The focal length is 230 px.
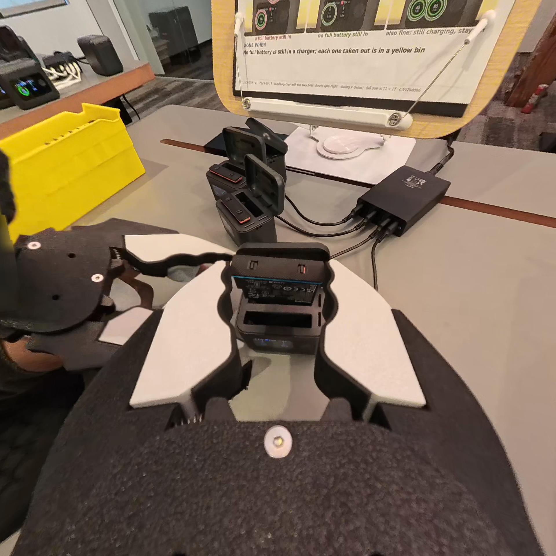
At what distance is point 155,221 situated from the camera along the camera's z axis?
0.361 meters

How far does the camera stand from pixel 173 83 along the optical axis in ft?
10.057

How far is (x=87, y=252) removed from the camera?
158 millimetres

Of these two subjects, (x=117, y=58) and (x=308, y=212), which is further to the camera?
(x=117, y=58)

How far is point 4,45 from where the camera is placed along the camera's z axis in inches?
21.63

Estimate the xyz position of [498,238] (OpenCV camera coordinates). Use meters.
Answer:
(0.258, -0.047, 0.274)

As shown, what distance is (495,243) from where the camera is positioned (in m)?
0.269

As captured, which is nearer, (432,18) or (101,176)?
(432,18)

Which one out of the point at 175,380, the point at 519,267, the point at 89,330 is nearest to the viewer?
the point at 175,380

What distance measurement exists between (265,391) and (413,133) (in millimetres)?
310

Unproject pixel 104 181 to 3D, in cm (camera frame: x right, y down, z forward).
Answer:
(-29.3, -16.3, 39.6)

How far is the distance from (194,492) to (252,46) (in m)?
0.418

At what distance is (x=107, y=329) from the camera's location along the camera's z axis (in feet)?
0.479

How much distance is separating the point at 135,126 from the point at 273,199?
0.556 meters

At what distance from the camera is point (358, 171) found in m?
0.374

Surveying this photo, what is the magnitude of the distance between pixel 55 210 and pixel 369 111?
454mm

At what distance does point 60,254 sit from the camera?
152mm
